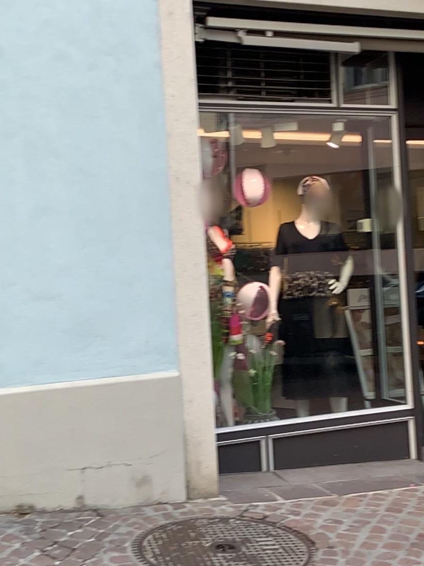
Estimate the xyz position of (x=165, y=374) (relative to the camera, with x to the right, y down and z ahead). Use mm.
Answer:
(-225, 439, 3961)

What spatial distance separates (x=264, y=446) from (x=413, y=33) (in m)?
2.49

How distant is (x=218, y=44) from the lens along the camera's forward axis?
4.42 m

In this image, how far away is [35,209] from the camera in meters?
3.77

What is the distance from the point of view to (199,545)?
3.32 metres

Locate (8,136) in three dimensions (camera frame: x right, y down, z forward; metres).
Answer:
(-0.92, -0.66, 3.73)

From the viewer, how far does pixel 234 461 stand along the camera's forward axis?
14.9ft

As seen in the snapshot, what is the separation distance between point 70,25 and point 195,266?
4.20 feet

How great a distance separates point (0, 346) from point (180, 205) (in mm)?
1070

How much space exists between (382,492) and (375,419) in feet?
2.66

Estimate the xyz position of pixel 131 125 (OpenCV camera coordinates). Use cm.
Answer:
(-39, -76, 391)

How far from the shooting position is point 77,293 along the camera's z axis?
3.83 m

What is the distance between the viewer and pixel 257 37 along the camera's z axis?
4372 millimetres

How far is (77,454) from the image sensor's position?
3.78 metres

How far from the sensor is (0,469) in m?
3.68

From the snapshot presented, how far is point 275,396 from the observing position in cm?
489
